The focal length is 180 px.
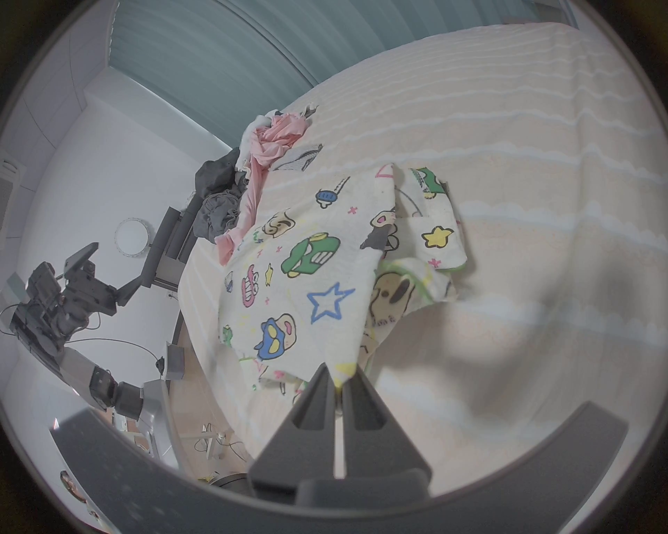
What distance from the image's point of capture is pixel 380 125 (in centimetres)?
24.6

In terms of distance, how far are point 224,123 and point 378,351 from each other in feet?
8.375

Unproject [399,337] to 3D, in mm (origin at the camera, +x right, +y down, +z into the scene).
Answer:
(50, 53, 128)

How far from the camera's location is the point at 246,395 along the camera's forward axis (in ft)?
0.664

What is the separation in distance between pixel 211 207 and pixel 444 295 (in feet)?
2.184

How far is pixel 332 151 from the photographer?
298 mm

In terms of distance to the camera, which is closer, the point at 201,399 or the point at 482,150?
the point at 482,150

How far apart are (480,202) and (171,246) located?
2.620m

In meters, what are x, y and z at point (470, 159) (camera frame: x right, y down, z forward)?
(0.137, -0.108, 0.137)

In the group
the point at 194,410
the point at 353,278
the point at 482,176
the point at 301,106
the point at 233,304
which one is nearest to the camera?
the point at 353,278

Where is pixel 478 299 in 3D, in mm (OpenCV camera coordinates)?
(100, 22, 103)

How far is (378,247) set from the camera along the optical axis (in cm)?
9.4

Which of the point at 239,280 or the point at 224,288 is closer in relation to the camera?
the point at 239,280

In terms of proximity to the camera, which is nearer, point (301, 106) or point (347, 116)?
point (347, 116)

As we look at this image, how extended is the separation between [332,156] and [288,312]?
28.2 centimetres

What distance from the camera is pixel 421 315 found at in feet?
0.407

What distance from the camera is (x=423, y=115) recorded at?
19.6cm

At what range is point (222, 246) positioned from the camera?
0.362 meters

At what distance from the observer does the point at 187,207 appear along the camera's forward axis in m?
1.856

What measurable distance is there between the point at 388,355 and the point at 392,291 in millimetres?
63

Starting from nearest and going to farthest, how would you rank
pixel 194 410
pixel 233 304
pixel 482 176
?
pixel 482 176
pixel 233 304
pixel 194 410

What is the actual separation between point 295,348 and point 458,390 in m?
0.113

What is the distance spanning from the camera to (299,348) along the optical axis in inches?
4.32
